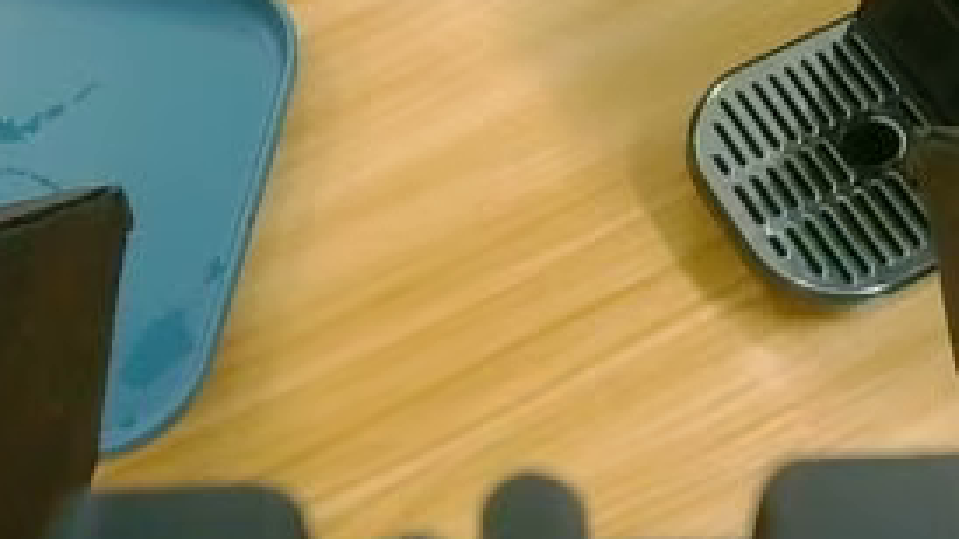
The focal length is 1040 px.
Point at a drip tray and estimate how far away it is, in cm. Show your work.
Location: (806, 131)
Opposite edges: (767, 57), (884, 291)
Span in pixels = √((884 - 767)² + (291 - 57)²) = 262 px
Real span ≈ 8.2 cm
Depth = focal length × real span / span in pixels = 1040 × 8.2 / 262 = 32.5 cm
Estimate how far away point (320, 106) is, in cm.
34.6
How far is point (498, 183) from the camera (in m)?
0.34
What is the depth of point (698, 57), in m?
0.35
